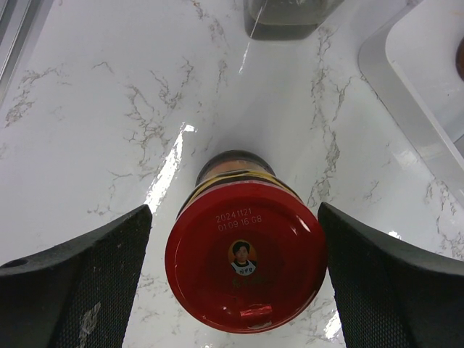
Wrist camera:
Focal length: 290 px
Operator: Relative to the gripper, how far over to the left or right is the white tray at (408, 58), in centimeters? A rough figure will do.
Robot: 14 cm to the right
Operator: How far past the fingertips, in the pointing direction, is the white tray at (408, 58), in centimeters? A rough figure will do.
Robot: approx. 14 cm
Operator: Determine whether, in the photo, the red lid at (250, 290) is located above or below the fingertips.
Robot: below
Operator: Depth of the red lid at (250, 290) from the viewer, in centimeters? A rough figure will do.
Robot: approx. 11 cm
